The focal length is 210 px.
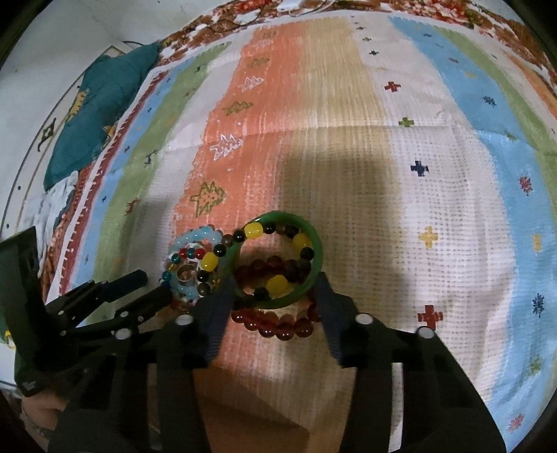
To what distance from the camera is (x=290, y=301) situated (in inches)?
5.19

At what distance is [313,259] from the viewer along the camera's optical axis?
140 mm

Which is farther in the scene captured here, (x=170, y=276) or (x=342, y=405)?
(x=170, y=276)

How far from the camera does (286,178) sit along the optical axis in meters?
0.182

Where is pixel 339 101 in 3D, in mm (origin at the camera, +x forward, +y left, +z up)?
(197, -68, 138)

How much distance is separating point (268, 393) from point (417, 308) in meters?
0.123

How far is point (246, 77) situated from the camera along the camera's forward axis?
274 millimetres

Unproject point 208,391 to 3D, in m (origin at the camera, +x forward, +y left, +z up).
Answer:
(0.137, 0.059, -0.139)

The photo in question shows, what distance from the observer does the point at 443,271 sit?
115 millimetres

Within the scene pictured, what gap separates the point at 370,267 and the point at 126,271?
0.261 m

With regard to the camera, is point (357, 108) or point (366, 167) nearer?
point (366, 167)

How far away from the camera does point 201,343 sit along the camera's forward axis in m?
0.069

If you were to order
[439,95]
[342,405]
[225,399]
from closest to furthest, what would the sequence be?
[342,405], [225,399], [439,95]

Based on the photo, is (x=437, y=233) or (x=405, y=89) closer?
(x=437, y=233)

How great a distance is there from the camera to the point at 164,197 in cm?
22.7

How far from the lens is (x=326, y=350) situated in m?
0.126

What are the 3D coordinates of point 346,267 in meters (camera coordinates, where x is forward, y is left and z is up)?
(0.142, -0.048, -0.027)

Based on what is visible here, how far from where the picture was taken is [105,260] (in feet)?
0.770

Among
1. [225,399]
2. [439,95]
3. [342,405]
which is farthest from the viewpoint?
[439,95]

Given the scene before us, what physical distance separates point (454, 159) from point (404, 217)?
8.1 centimetres

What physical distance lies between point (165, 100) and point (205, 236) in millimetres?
372

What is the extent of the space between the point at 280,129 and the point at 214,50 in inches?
16.59

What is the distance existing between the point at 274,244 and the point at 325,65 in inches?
10.20
